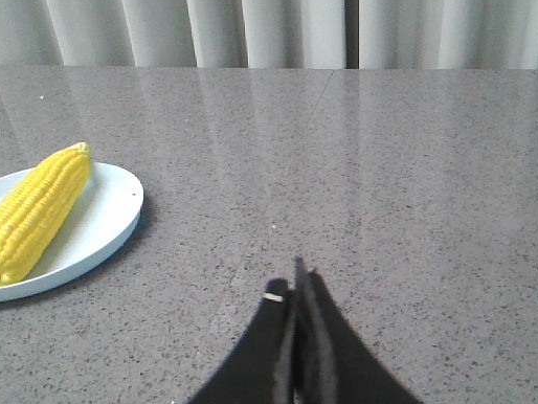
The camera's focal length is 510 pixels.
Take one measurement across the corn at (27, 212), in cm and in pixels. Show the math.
Physical size ≈ 5.2 cm
Edges: (7, 194), (53, 236)
Apparent size = sqrt((53 - 7)^2 + (236 - 194)^2) = 62 px
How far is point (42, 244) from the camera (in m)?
0.398
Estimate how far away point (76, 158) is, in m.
0.475
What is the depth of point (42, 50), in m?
0.909
